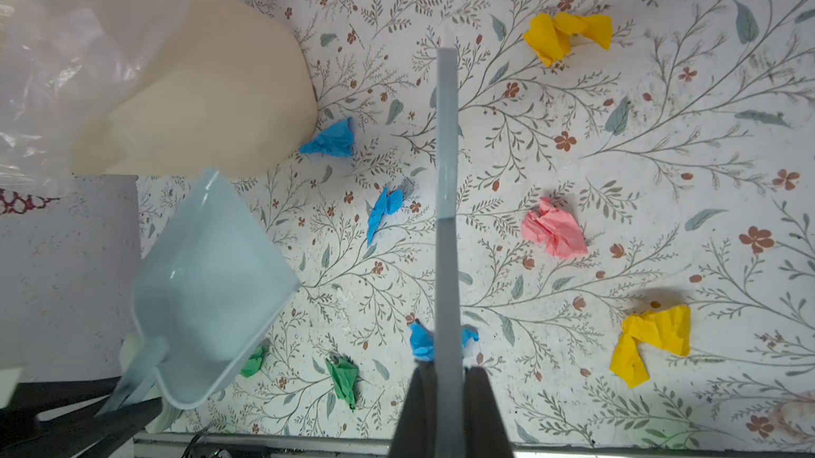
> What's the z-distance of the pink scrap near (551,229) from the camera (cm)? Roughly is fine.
approximately 33 centimeters
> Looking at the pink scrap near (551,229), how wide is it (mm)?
approximately 38 millimeters
